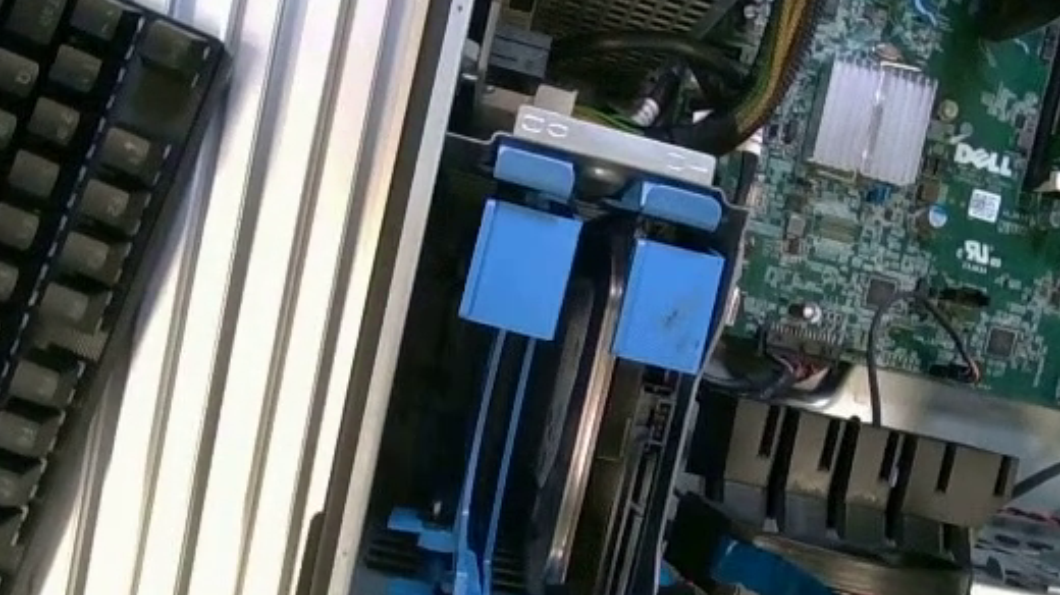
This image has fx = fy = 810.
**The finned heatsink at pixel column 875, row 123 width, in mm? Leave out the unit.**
43

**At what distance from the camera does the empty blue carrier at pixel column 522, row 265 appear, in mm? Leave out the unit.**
171

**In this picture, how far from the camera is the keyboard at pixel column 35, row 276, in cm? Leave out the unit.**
28.2

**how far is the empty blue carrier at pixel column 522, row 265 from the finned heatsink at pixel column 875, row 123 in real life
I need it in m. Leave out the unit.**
0.206

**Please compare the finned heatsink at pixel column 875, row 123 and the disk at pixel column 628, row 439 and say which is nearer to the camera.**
disk

